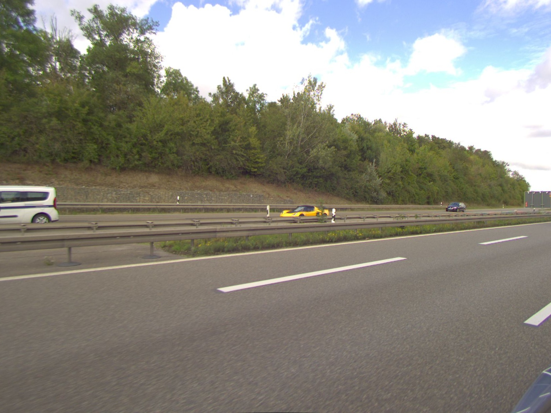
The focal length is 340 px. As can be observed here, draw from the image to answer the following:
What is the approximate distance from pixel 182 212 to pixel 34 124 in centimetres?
1224

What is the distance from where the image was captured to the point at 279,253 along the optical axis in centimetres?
1023

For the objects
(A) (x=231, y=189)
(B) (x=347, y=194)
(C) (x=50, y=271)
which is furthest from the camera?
(B) (x=347, y=194)

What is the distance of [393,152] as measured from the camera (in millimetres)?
56401

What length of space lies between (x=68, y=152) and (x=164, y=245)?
63.3 ft

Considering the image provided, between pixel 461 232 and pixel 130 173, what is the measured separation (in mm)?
24083

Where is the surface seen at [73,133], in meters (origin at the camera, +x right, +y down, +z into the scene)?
(-15.15, -5.27, 25.82)

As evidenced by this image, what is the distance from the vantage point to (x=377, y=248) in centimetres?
1144

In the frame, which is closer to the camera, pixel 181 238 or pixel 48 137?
pixel 181 238

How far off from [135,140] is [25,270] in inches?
910

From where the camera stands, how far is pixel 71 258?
29.4 ft

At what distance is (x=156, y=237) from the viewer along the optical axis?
9270mm

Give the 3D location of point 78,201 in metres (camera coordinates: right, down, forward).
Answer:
(-13.69, -0.31, 23.87)

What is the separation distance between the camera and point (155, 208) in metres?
27.0

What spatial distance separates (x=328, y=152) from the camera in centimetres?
3853

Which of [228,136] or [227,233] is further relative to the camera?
[228,136]

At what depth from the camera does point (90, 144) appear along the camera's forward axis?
1038 inches

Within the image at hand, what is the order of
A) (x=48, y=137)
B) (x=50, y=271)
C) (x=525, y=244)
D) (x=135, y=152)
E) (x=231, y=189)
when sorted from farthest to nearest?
(x=231, y=189)
(x=135, y=152)
(x=48, y=137)
(x=525, y=244)
(x=50, y=271)

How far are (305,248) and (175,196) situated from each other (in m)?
19.5

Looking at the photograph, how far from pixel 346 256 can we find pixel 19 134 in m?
25.1

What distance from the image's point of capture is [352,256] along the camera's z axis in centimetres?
969

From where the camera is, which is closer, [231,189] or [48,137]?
[48,137]

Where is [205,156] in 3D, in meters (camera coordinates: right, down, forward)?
(-6.86, -4.71, 33.76)
